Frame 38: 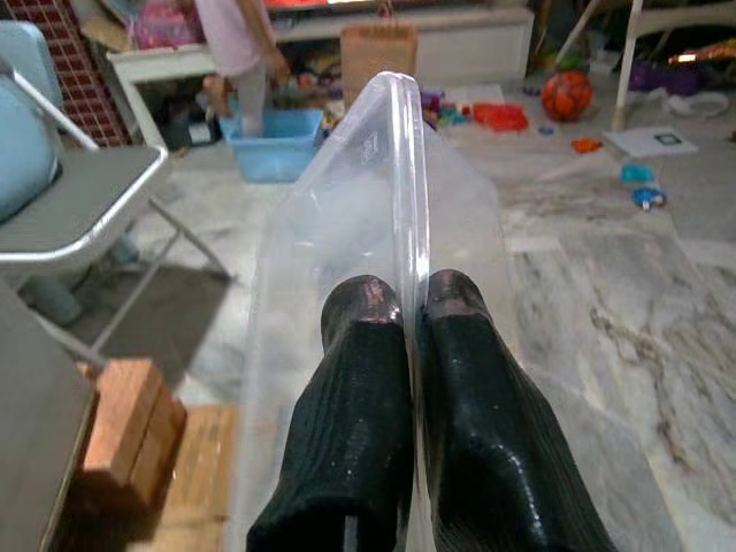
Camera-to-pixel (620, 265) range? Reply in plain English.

The camera sees pixel (620, 265) at a depth of 1195 millimetres.

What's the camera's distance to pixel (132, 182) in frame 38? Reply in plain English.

The depth of pixel (132, 182) in frame 38 is 896 millimetres.

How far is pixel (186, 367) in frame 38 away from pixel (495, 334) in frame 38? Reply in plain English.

Straight-line distance, pixel (186, 367) in frame 38 to pixel (495, 334) in frame 38: 1089 millimetres.

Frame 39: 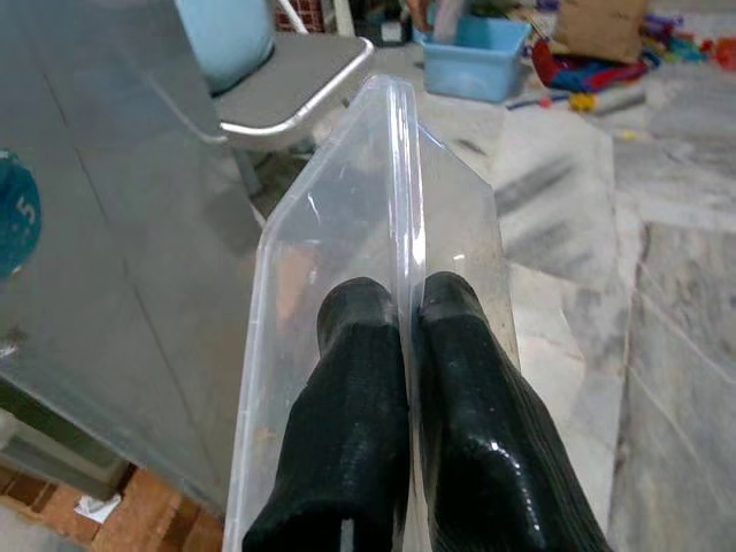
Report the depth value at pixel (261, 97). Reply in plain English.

The camera sees pixel (261, 97) at a depth of 851 millimetres.

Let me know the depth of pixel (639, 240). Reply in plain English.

Relative to the camera, pixel (639, 240) sits at a depth of 1051 millimetres.

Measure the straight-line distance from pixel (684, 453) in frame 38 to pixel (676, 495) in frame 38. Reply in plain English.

Between pixel (684, 453) in frame 38 and pixel (676, 495) in frame 38, the distance is 87 millimetres.

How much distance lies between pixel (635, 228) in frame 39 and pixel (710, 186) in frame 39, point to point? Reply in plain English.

The vector from pixel (635, 228) in frame 39 to pixel (710, 186) in frame 39 has a length of 250 millimetres.

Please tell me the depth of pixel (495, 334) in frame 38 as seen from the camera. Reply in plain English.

Along the camera's viewing axis, pixel (495, 334) in frame 38 is 74 millimetres out.

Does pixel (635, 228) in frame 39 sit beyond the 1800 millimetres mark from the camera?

no

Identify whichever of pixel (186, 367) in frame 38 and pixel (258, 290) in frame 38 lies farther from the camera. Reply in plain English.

Looking at pixel (186, 367) in frame 38 and pixel (258, 290) in frame 38, the one further back is pixel (186, 367) in frame 38.

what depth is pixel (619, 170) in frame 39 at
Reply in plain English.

The estimated depth of pixel (619, 170) in frame 39 from the camera is 1208 millimetres.

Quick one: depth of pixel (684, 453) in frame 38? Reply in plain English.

The camera's distance to pixel (684, 453) in frame 38 comes out to 840 millimetres.

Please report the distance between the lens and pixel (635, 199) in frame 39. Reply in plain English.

The range from the camera to pixel (635, 199) in frame 39 is 1135 millimetres.

